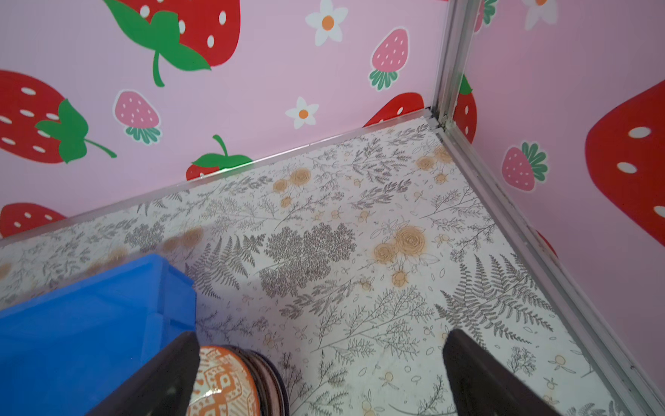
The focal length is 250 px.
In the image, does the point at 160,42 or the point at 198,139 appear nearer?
the point at 160,42

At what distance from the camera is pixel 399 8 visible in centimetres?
38.8

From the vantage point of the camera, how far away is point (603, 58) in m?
0.247

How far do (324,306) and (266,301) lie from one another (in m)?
0.084

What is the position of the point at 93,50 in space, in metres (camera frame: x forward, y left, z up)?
(0.340, 0.338, 0.209)

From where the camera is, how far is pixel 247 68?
1.322 feet

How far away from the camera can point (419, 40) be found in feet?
1.417

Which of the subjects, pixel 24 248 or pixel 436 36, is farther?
pixel 24 248

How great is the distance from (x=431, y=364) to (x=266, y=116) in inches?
17.32

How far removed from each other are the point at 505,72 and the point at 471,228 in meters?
0.212

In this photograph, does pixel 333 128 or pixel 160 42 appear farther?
pixel 333 128

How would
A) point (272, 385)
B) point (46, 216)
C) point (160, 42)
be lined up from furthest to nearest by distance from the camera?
point (46, 216)
point (160, 42)
point (272, 385)

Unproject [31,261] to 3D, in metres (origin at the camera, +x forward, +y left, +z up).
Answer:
(0.477, 0.592, -0.099)

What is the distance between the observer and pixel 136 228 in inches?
18.70

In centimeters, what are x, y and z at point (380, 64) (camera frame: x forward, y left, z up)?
(44.8, -8.4, 23.6)

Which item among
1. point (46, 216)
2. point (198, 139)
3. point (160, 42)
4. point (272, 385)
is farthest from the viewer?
point (46, 216)

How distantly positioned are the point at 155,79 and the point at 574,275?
25.68 inches

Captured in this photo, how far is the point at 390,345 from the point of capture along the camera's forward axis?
311 millimetres

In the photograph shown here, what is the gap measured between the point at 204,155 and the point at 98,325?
1.025 ft

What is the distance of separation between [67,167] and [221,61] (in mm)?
370

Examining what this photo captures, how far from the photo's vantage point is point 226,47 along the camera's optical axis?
14.74 inches

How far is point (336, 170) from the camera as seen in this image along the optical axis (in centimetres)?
46.8

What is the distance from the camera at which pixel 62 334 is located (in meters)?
0.370
